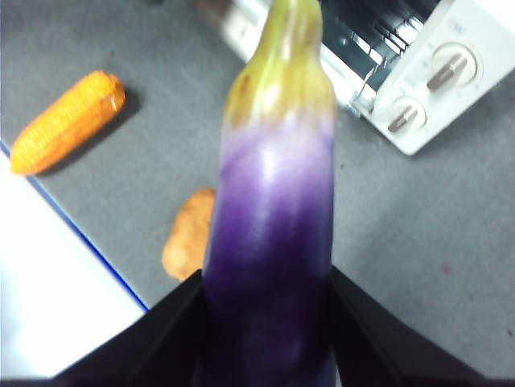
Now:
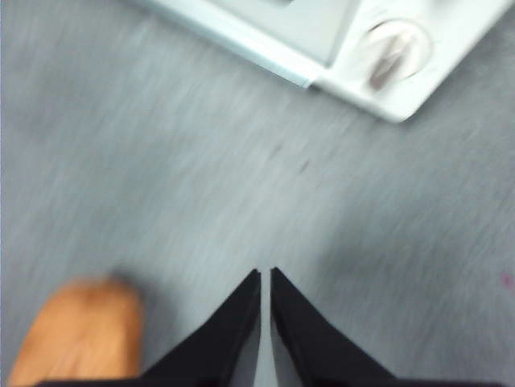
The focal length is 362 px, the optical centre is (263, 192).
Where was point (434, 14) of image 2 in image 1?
[431, 102]
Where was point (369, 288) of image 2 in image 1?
[360, 248]
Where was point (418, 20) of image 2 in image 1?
[423, 103]
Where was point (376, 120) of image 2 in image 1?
[394, 150]
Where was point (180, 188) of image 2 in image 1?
hidden
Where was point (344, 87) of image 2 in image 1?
[377, 126]
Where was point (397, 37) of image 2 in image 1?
[410, 108]
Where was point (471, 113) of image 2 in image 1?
[460, 162]
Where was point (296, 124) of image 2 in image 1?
[342, 140]
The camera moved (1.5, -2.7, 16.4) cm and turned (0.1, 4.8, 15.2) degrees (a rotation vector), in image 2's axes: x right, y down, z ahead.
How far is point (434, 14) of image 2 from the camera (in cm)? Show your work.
In image 1: (431, 102)
Lens distortion: small
Corrected for the turn = (431, 102) rotated by (-0.1, -4.8, -15.2) degrees = (368, 70)
Parallax in x = 368 − 434 = -66 px
Pixels from centre = 368 − 263 = 105 px
Depth = (focal length × move right − pixels from centre × move ahead) ÷ parallax = (362 × 1.5 − 105 × 16.4) ÷ (-66) = (543 − 1722) ÷ (-66) = -1179 ÷ (-66) = 17.9 cm
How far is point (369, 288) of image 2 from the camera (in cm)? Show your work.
In image 1: (360, 248)
Lens distortion: small
Corrected for the turn = (360, 248) rotated by (-0.1, -4.8, -15.2) degrees = (340, 225)
Parallax in y = 225 − 288 = -63 px
Pixels from centre = 225 − 192 = 33 px
Depth = (focal length × move down − pixels from centre × move ahead) ÷ parallax = (362 × (-2.7) − 33 × 16.4) ÷ (-63) = (-977.4 − 541.2) ÷ (-63) = -1518.6 ÷ (-63) = 24.1 cm
